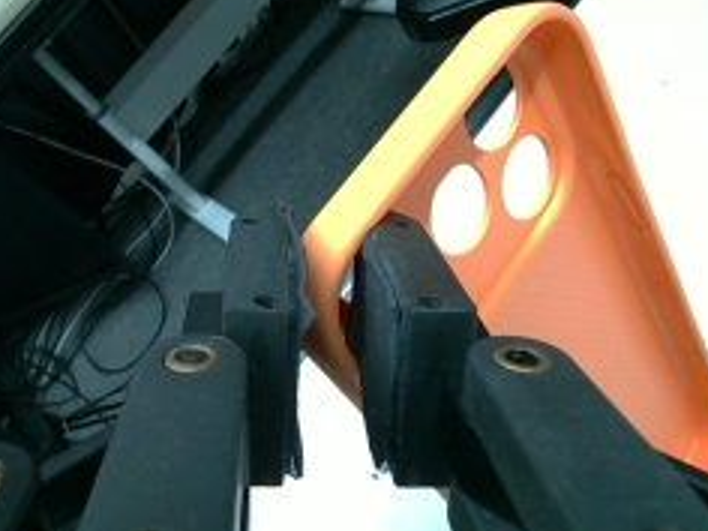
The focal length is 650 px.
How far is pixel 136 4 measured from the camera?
1.656 metres

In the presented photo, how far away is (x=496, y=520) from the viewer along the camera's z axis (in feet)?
0.238

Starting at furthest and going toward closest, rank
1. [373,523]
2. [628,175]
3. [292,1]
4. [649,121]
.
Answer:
[292,1] → [649,121] → [373,523] → [628,175]

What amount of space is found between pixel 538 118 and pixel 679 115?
0.806 ft

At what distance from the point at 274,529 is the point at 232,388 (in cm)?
28.2

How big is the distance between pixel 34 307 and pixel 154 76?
0.650m

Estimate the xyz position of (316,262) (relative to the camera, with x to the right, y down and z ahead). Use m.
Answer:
(-0.006, 0.000, 0.099)

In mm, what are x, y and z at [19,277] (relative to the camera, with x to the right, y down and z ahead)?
(-805, 29, 1485)

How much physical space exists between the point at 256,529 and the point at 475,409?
286mm

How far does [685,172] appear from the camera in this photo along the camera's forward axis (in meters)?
0.315

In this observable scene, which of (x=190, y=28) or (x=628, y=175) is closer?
(x=628, y=175)

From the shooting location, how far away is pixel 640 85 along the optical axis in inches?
14.85

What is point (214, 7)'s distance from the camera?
1.522 metres

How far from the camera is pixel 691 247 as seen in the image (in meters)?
0.294

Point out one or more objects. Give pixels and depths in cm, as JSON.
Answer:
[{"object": "orange phone case", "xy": [529, 250], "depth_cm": 14.1}]

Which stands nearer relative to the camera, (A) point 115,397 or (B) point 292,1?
(A) point 115,397

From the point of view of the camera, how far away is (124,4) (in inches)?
64.42

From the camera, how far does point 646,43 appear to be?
0.397 meters
